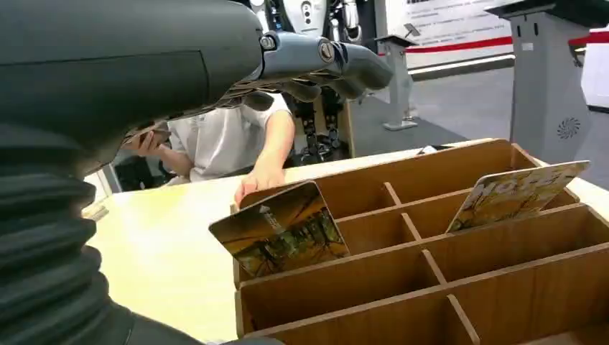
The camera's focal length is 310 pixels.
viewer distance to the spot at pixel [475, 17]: 5.23 m.
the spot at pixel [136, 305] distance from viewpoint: 0.32 m.
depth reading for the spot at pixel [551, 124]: 1.23 m.
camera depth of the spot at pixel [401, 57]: 3.13 m.
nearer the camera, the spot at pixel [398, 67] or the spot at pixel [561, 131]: The spot at pixel [561, 131].
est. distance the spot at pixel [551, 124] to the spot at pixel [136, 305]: 1.51 m.
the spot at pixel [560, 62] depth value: 1.15 m.
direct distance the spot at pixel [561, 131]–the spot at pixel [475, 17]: 5.06 m.
